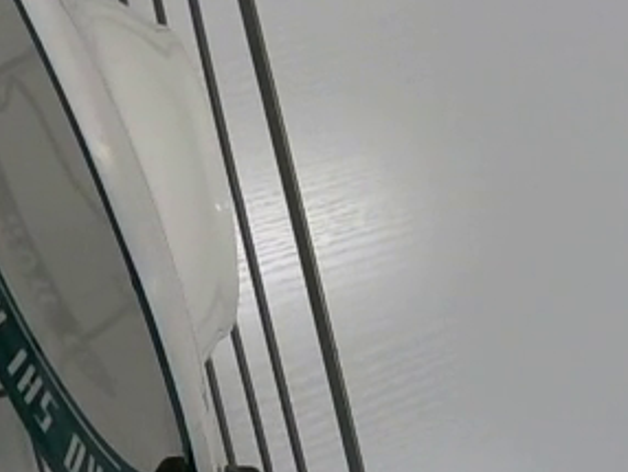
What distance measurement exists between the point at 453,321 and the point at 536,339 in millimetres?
46

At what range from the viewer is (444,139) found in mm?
423

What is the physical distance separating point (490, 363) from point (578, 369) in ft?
0.160

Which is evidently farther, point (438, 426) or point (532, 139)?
point (532, 139)

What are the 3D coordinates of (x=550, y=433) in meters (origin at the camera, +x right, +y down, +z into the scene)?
(0.115, 0.097, 0.428)

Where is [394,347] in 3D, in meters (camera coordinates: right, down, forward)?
(0.037, 0.052, 0.404)

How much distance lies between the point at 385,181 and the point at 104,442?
0.792 feet

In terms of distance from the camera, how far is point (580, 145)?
0.448m

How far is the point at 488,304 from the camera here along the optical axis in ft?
1.387

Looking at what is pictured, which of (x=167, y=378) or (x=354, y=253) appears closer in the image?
(x=167, y=378)

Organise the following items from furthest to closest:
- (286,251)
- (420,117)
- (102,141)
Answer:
1. (420,117)
2. (286,251)
3. (102,141)

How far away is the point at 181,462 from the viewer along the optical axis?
131 mm

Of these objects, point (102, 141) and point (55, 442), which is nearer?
point (102, 141)

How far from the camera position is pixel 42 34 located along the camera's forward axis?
0.354 ft

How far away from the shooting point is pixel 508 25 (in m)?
0.440

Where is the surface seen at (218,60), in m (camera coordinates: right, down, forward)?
(-0.042, -0.076, 0.389)

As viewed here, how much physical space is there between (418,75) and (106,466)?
0.903 ft

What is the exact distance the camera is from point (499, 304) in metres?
0.425

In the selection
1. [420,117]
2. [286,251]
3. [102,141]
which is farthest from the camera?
[420,117]

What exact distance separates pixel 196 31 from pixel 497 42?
0.480 feet

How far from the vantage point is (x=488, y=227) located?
42.6 centimetres

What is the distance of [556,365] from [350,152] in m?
0.146

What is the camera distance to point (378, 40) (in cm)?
41.6
